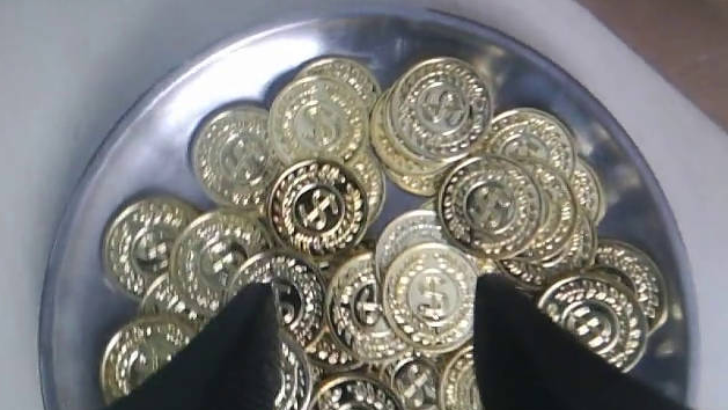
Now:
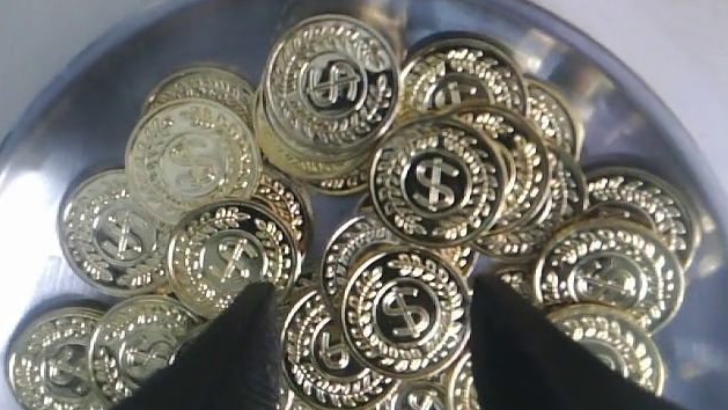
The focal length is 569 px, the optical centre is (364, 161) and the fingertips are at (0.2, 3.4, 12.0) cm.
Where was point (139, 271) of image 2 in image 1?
[242, 191]
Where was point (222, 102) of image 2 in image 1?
[357, 90]
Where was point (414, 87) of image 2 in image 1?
[498, 133]
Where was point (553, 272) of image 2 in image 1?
[554, 304]
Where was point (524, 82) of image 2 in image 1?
[576, 159]
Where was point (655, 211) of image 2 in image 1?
[641, 282]
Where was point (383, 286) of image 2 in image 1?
[422, 270]
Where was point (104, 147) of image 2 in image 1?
[260, 88]
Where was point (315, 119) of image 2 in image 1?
[420, 128]
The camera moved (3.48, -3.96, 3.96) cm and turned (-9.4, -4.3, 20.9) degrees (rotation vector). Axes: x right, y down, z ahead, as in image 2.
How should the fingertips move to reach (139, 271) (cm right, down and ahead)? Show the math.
In image 1: (242, 191)
Lens distortion: small
Without the rotation = (242, 191) rotated by (9.4, 4.3, -20.9) degrees = (287, 133)
Parallax in x = 287 − 139 = 148 px
Pixels from centre = 287 − 364 = -77 px
Depth = (focal length × move right − pixels from centre × move ahead) ÷ parallax = (569 × 3.48 − (-77) × 3.96) ÷ 148 = (1980.12 − (-304.92)) ÷ 148 = 2285.04 ÷ 148 = 15.4 cm
Right of the camera = (x − centre x) × depth ÷ focal length = (139 − 364) × 15.4 ÷ 569 = -6.1 cm
Down from the camera = (y − centre y) × depth ÷ focal length = (271 − 161) × 15.4 ÷ 569 = 3.0 cm
Offset = (right, down, depth) − fingertips = (-6.1, 3.0, 15.4) − (0.2, 3.4, 12.0) = (-6.3, -0.4, 3.4) cm
Between the fingers? no
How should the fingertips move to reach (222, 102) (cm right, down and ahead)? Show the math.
In image 1: (357, 90)
Lens distortion: small
Without the rotation = (357, 90) rotated by (9.4, 4.3, -20.9) degrees = (356, -6)
Parallax in x = 356 − 222 = 134 px
Pixels from centre = 356 − 364 = -8 px
Depth = (focal length × move right − pixels from centre × move ahead) ÷ parallax = (569 × 3.48 − (-8) × 3.96) ÷ 134 = (1980.12 − (-31.68)) ÷ 134 = 2011.8 ÷ 134 = 15.0 cm
Right of the camera = (x − centre x) × depth ÷ focal length = (222 − 364) × 15.0 ÷ 569 = -3.7 cm
Down from the camera = (y − centre y) × depth ÷ focal length = (102 − 161) × 15.0 ÷ 569 = -1.6 cm
Offset = (right, down, depth) − fingertips = (-3.7, -1.6, 15.0) − (0.2, 3.4, 12.0) = (-3.9, -5.0, 3.0) cm
Between the fingers? no
